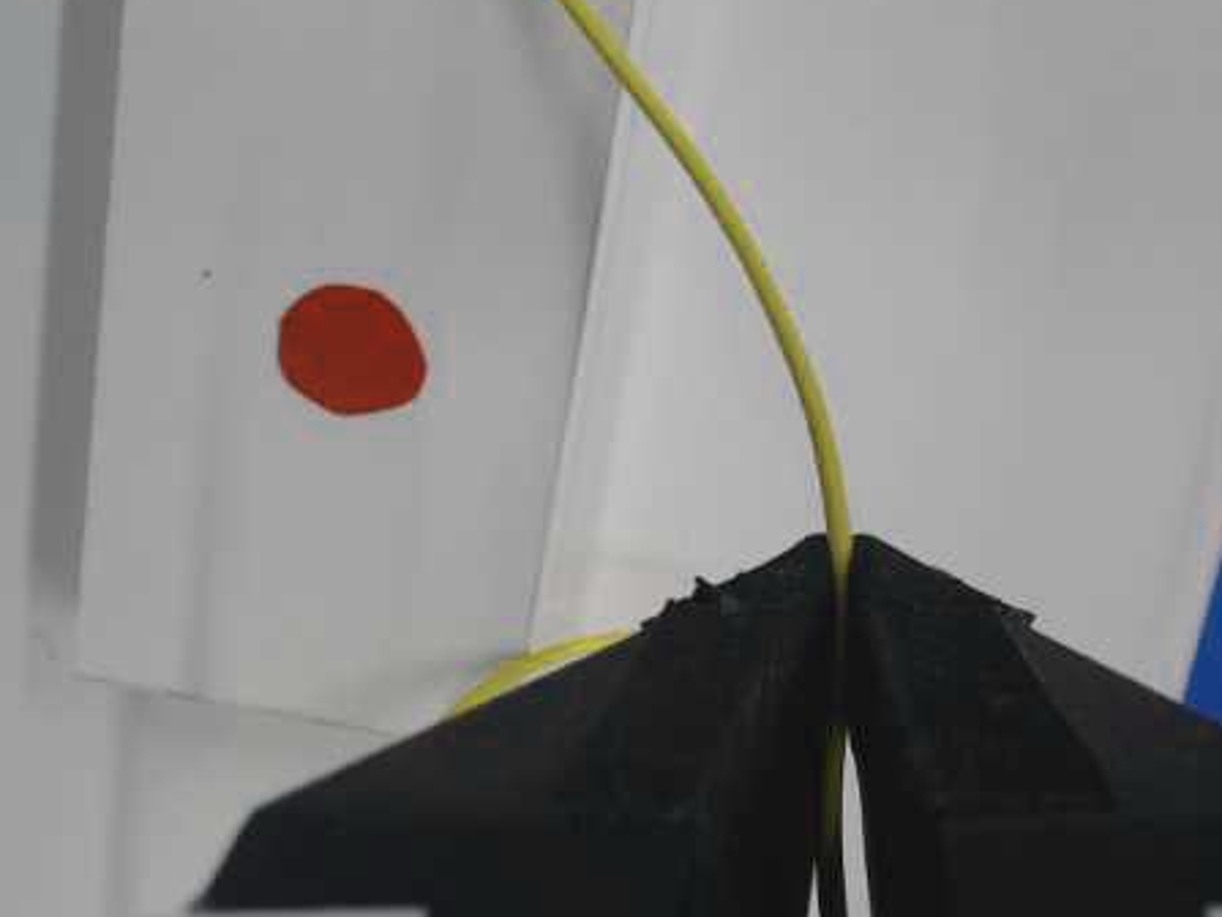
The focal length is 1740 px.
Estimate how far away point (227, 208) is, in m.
0.193
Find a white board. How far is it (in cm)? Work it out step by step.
Location: (361, 99)
Opposite edges: (103, 279), (579, 317)
Size in the image = sqrt((579 - 103)^2 + (317 - 279)^2) = 478 px
True size: about 5.3 cm
Distance = focal length * true size / size in the image = 1740 * 5.3 / 478 = 19.3 cm
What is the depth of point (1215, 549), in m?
0.235
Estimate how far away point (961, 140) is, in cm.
21.5
